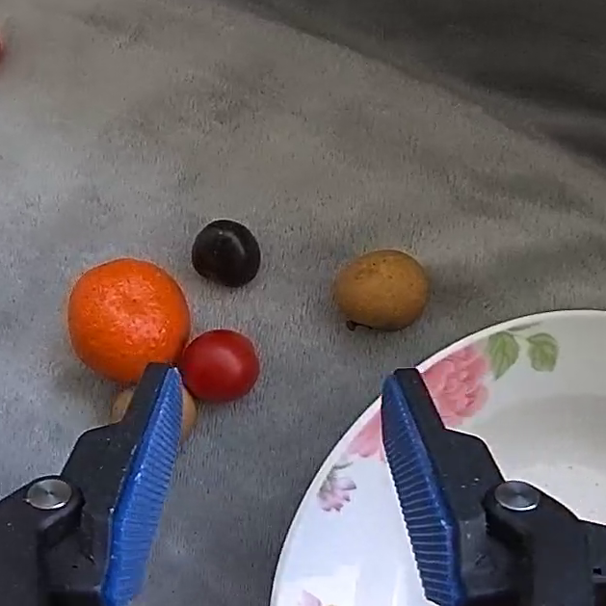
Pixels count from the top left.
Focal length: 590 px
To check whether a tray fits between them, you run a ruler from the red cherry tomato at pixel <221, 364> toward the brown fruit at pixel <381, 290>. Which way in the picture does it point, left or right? right
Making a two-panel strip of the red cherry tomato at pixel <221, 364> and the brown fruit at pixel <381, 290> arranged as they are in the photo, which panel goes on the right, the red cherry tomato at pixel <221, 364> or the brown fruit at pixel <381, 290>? the brown fruit
